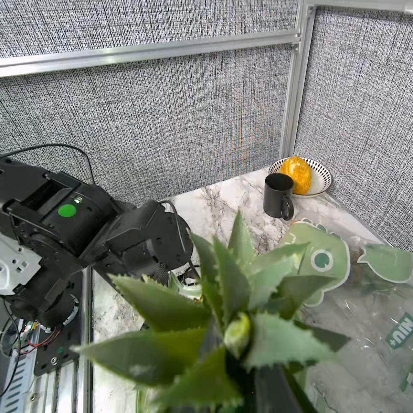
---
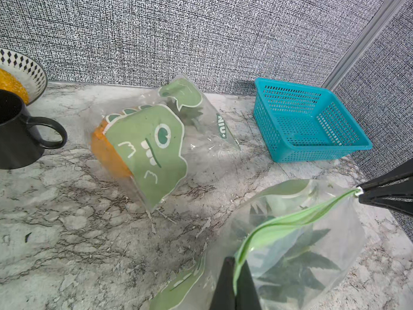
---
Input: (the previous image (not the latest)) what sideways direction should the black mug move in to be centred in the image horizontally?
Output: Left
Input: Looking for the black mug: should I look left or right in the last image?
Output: Left
